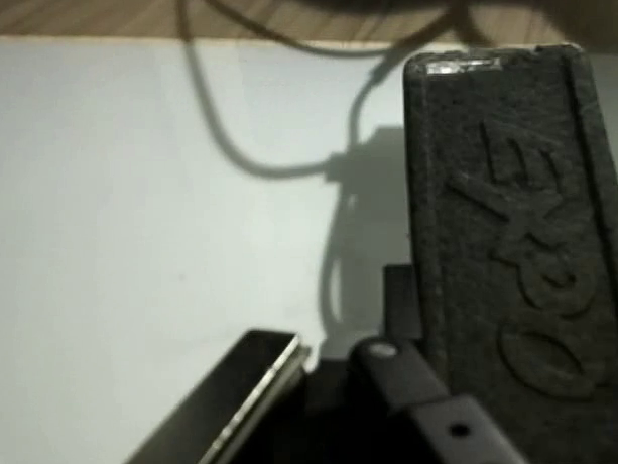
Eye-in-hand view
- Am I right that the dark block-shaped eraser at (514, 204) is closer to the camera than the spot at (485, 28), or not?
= yes
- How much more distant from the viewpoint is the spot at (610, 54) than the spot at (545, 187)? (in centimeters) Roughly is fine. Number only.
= 38
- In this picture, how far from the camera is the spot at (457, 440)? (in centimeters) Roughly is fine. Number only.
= 9
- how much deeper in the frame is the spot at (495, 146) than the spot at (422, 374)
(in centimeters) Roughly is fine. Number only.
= 6
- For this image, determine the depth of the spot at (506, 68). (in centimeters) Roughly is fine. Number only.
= 18
